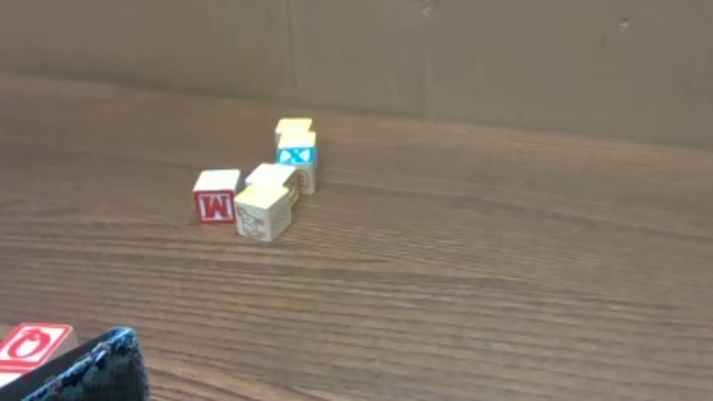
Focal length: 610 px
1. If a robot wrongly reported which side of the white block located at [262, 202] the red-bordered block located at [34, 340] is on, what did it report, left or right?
right
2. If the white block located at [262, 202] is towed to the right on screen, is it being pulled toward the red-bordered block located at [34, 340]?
no
